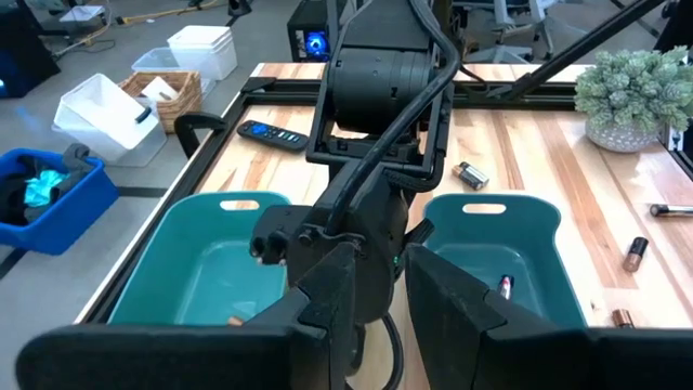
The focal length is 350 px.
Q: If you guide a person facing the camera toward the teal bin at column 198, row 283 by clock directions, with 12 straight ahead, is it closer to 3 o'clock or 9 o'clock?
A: 3 o'clock
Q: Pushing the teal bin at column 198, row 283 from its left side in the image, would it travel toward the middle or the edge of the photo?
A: The middle
